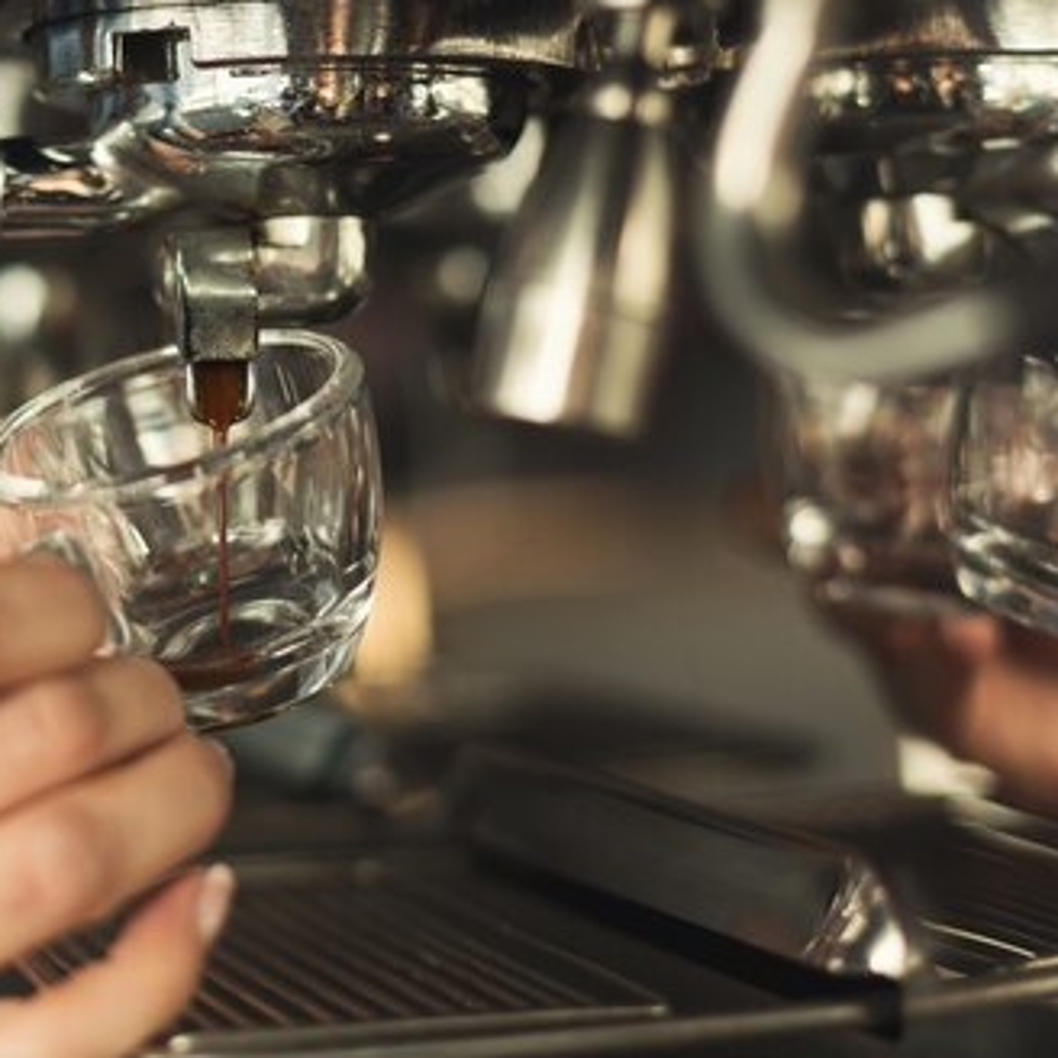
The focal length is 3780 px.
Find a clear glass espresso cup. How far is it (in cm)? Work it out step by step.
Pixel: (208, 517)
Edges: (8, 417), (369, 604)
Size in pixels = √((369 − 8)² + (604 − 417)²) = 407 px
Physical size ≈ 6.4 cm
Distance from the camera = focal length × physical size ÷ size in pixels = 3780 × 6.4 ÷ 407 = 59.4 cm
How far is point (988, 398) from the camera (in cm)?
64.1
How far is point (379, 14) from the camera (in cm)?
57.3
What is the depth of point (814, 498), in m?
0.758
